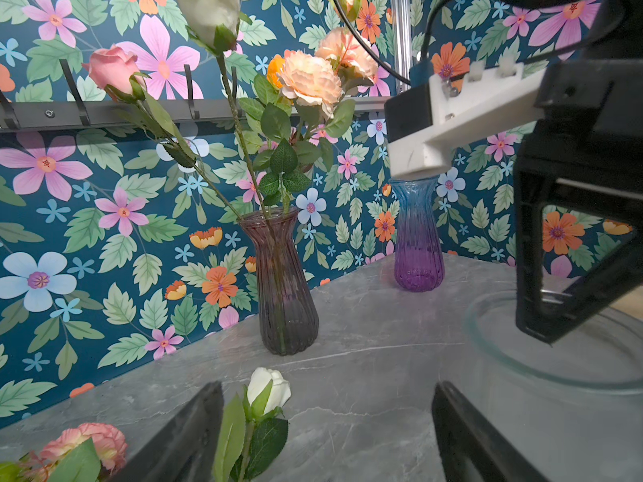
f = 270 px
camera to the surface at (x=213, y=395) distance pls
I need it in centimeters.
Around 8.3cm.
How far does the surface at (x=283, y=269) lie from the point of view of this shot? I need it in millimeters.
Around 420mm.
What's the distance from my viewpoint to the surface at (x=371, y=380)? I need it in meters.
Around 0.361m.
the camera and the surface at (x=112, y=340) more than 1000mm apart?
Nope.
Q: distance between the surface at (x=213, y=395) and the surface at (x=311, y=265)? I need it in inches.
Around 24.1in.
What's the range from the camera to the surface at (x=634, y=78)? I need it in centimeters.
Around 7.6cm.
